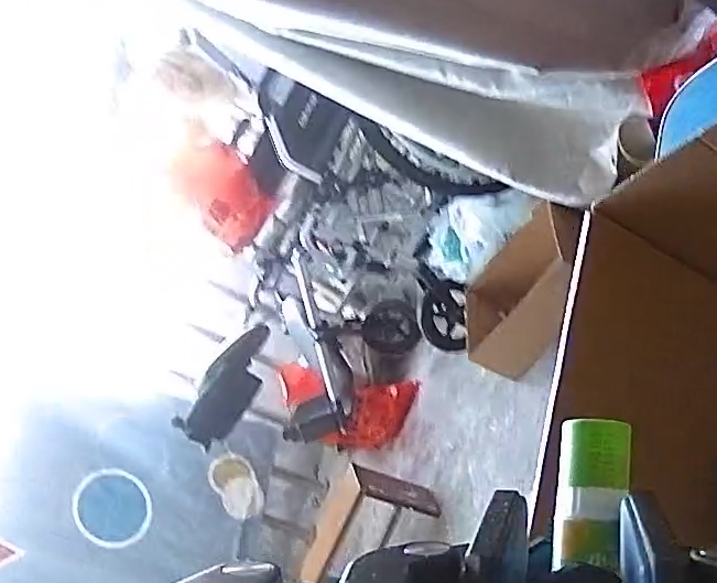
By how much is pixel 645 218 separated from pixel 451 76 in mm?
1152

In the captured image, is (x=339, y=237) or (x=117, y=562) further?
(x=117, y=562)

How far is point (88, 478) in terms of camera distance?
7.597 ft

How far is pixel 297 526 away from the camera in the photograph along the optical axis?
2506 mm

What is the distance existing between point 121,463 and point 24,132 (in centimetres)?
102.7

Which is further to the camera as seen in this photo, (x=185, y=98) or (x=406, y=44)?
(x=185, y=98)

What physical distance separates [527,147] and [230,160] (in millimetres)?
918

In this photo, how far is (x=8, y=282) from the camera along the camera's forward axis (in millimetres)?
2346

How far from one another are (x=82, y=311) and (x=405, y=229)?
105.4 centimetres

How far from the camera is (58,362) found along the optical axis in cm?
237.1

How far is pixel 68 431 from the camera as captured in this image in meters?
2.33

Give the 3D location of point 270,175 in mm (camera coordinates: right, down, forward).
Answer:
(-232, -293, 2105)

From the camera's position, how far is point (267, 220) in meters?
2.13

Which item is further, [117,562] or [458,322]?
[117,562]

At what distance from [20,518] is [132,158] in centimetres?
111.9

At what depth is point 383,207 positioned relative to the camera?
202.8 centimetres

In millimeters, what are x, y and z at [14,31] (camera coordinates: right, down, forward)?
(-1068, -759, 2249)

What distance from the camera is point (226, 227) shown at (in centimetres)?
220.2

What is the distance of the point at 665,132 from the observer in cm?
60.0

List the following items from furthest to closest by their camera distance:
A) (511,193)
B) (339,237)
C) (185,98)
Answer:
(185,98) → (339,237) → (511,193)

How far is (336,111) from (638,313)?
5.231 feet

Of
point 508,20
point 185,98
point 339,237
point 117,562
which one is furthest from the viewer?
point 185,98

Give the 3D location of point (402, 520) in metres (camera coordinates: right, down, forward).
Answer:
(0.090, 0.530, 1.878)
